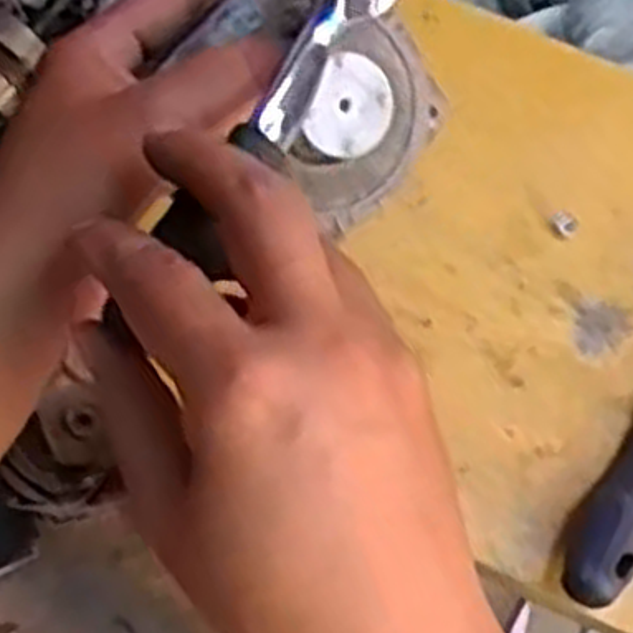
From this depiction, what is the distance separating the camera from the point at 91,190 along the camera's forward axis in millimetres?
355

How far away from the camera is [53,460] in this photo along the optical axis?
824 millimetres

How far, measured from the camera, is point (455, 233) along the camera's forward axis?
53.6cm

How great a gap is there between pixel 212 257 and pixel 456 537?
110 millimetres

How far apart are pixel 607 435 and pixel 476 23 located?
7.69 inches

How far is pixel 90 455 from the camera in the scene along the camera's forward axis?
33.67 inches

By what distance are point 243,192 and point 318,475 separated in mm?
75

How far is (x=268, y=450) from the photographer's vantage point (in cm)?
28.1

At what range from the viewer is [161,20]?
0.409 m

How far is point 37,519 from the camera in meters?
0.878

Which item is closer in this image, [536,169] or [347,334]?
[347,334]

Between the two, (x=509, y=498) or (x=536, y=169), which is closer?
(x=509, y=498)

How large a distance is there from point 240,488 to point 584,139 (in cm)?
32.1

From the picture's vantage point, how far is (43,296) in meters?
0.363

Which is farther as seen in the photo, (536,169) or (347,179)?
(536,169)

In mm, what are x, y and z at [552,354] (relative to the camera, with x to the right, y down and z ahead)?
(97, 16, 517)

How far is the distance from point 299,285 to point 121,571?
2.161ft

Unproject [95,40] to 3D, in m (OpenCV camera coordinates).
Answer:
(-0.070, -0.087, 0.398)

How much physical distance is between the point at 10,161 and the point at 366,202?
0.368ft

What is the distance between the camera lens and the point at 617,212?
541mm

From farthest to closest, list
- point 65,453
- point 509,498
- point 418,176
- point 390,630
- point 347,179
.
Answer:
1. point 65,453
2. point 418,176
3. point 509,498
4. point 347,179
5. point 390,630

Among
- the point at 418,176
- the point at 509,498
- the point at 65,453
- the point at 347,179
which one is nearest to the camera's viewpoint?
the point at 347,179

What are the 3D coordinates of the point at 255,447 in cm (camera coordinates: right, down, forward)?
(-1.4, 3.0, 28.2)
